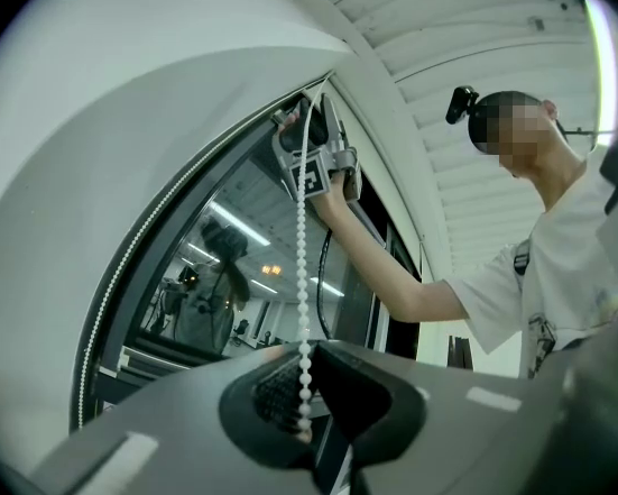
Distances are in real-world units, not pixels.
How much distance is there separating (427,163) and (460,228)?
1038mm

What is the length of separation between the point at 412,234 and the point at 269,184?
4.489ft

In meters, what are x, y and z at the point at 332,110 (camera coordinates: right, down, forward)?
(0.036, -0.221, 0.232)

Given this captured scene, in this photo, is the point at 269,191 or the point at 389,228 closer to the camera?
the point at 269,191

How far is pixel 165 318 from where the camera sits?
22.2cm

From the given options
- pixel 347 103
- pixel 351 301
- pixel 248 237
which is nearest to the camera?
pixel 248 237

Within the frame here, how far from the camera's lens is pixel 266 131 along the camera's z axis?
1.385 ft

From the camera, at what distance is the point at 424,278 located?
4.982ft

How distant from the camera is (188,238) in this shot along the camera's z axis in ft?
0.864

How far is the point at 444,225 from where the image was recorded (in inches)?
63.73

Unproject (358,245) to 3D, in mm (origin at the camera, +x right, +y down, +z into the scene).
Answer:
(85, -4, 283)

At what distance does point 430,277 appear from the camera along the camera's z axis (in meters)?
1.815

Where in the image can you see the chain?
(303, 267)

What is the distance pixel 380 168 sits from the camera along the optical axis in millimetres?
1015

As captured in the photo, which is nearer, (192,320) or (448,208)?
(192,320)

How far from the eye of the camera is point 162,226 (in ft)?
0.746

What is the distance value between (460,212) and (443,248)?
0.504 m

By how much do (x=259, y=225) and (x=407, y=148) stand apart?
1.255 m
